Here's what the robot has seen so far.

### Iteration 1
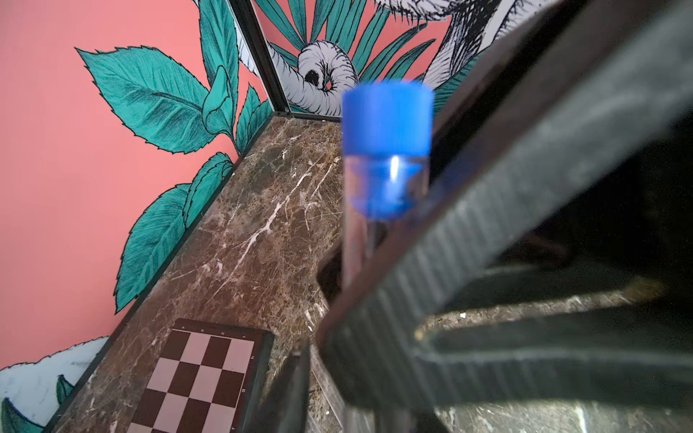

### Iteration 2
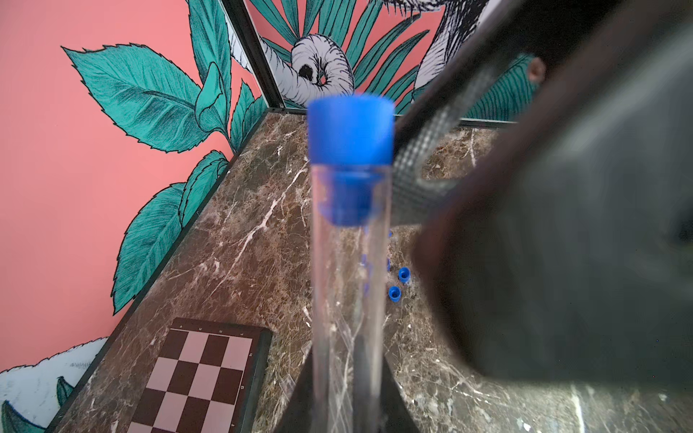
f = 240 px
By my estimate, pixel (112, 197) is 38.5 cm from the camera.
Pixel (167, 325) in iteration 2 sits 37.4 cm from the camera.
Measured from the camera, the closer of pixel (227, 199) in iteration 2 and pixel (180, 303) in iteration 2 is pixel (180, 303) in iteration 2.
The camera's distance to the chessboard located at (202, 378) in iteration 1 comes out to 29.9 cm.
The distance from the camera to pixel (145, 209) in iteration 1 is 42.8 cm.
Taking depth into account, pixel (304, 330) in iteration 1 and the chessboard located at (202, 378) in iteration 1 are 13.2 cm apart.
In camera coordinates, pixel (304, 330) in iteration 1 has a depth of 33.5 cm.
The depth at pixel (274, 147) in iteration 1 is 56.2 cm.
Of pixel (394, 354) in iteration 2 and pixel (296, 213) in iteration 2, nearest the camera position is pixel (394, 354) in iteration 2.
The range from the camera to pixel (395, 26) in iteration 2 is 45.2 cm.
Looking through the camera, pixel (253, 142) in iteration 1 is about 58.5 cm away.
